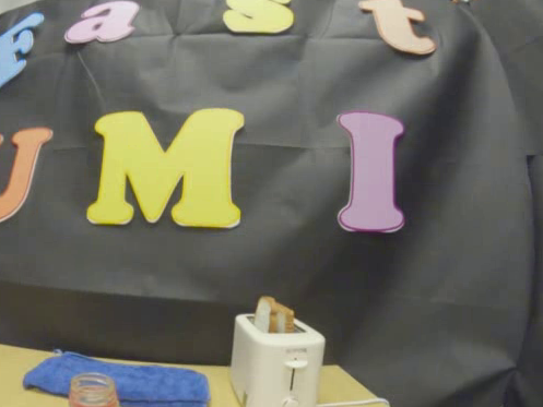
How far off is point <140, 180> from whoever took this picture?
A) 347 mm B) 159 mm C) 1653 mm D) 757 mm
D
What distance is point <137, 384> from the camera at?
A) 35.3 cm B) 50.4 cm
B
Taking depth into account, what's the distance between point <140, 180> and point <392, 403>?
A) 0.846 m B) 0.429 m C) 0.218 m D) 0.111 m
A
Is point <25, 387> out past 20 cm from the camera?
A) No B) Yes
B
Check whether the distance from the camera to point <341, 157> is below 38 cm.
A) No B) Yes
A
